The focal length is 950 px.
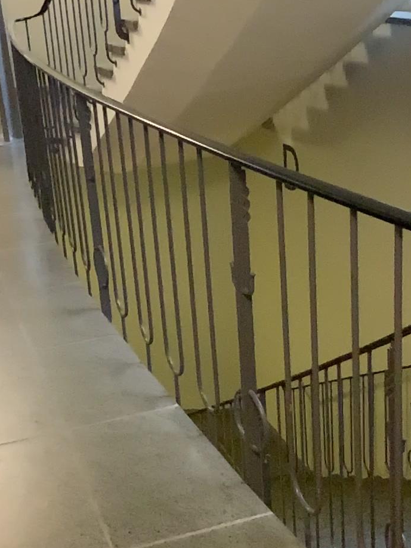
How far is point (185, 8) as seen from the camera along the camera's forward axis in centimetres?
492

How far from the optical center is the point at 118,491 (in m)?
2.58

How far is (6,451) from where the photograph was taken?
2824 millimetres

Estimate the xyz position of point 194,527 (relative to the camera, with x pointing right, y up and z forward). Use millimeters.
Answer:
(-28, -641, 2399)

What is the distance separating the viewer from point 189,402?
9.50ft

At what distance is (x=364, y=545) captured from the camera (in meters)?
3.48

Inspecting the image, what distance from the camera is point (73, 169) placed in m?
3.94

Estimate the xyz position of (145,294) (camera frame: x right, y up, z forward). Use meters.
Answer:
(-0.20, -0.07, 3.22)

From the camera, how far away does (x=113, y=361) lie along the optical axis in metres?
3.35

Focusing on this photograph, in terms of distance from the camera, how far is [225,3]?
15.7 feet

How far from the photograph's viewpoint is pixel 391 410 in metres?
2.21
